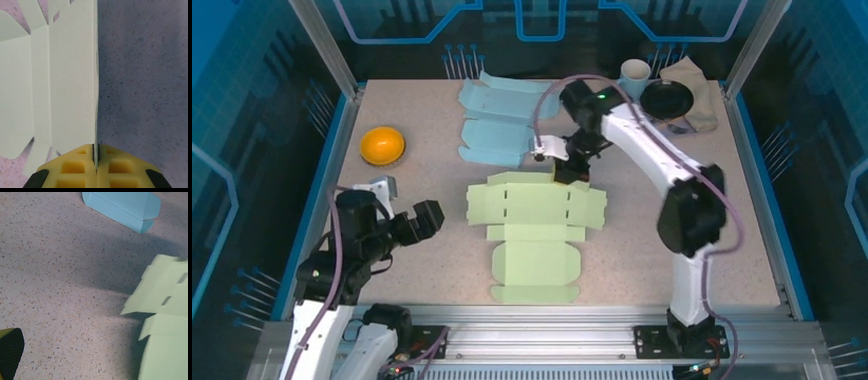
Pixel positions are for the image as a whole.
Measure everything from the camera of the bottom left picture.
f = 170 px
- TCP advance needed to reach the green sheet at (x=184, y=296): 17.0 cm.
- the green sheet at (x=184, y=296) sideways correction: 12.7 cm to the right.
